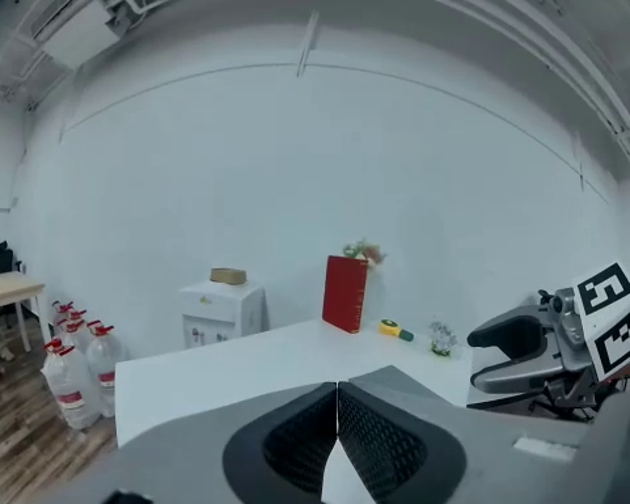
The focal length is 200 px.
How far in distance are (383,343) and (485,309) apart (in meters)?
0.894

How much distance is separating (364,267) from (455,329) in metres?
0.822

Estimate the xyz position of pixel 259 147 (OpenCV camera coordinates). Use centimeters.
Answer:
(-30.4, -57.4, 103.1)

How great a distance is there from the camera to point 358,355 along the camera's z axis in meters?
0.519

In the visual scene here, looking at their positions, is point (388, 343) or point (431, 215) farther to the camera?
point (431, 215)

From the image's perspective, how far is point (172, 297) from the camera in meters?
1.067

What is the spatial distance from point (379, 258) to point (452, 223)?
557mm

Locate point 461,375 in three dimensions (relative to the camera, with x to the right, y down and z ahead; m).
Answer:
(0.404, 0.335, 0.392)

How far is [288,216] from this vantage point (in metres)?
1.017

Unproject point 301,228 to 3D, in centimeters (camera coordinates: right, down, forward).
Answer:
(-6.7, -12.0, 101.2)

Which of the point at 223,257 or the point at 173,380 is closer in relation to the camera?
the point at 173,380

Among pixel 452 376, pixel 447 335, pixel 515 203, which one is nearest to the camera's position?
pixel 452 376

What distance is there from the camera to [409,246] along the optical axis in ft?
3.197

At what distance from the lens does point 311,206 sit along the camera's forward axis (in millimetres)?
1010

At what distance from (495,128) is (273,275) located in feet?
5.686

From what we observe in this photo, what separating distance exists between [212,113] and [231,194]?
1.886 feet

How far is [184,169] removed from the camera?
1.067 metres

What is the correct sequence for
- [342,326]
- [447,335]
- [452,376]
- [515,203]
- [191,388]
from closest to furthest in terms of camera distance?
[191,388]
[452,376]
[447,335]
[342,326]
[515,203]

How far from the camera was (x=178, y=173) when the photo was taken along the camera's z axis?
3.507ft

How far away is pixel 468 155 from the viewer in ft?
3.118

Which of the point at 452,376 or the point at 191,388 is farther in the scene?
the point at 452,376

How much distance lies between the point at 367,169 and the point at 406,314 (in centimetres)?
81.6

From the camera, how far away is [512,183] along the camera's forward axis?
92.3cm
